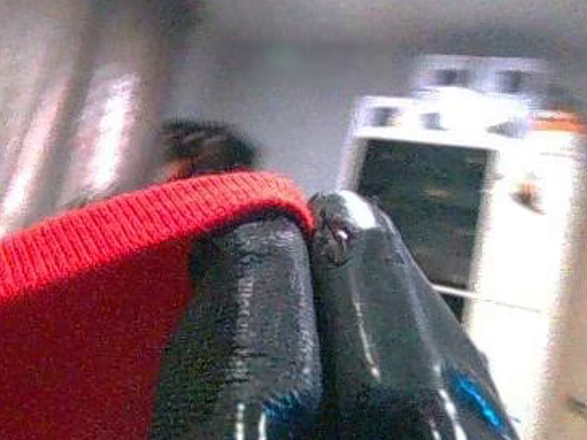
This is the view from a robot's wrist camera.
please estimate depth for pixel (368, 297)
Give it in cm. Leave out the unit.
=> 7
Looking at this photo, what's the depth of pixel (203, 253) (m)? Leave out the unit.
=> 0.08
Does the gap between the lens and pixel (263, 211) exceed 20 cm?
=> No.
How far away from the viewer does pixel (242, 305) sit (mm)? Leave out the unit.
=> 65
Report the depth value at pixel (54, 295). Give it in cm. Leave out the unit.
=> 8
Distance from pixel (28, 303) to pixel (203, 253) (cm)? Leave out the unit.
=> 2
